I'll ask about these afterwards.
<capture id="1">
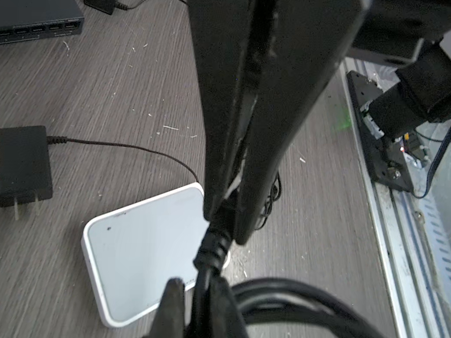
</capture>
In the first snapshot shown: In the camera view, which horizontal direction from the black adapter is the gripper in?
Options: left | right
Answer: right
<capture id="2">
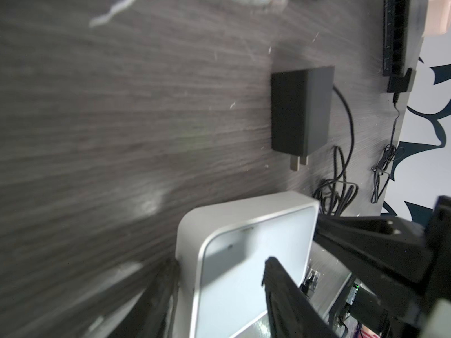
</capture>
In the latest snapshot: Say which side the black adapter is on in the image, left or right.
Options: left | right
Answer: right
